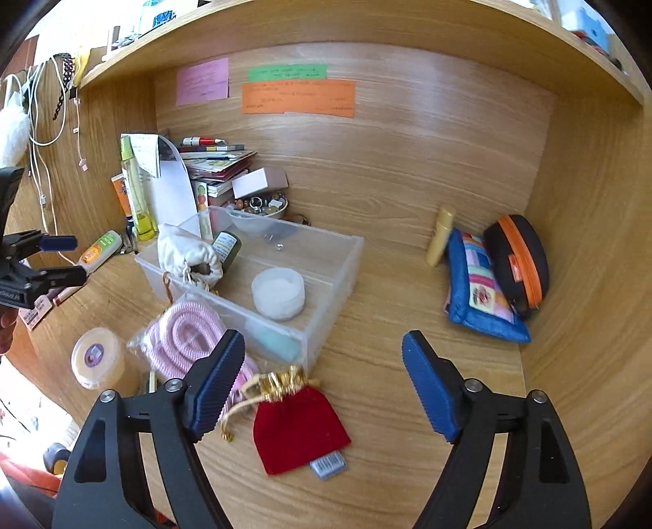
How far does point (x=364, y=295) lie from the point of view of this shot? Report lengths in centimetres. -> 34.6 cm
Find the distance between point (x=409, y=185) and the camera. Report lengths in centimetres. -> 38.3 cm
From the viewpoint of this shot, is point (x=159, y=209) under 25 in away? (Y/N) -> Y
